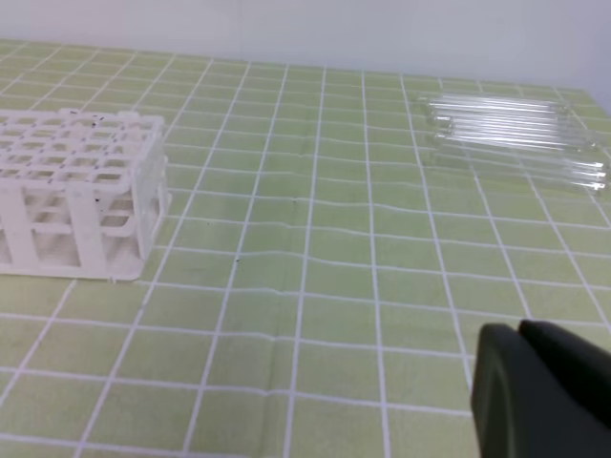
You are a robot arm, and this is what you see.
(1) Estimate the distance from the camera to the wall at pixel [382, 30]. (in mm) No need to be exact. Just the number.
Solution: 708
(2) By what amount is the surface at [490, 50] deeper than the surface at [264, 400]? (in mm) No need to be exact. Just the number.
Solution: 426
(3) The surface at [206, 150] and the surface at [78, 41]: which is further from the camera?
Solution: surface at [78, 41]
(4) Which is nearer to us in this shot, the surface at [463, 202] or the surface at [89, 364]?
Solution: surface at [89, 364]
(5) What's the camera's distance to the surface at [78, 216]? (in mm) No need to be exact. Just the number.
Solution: 329
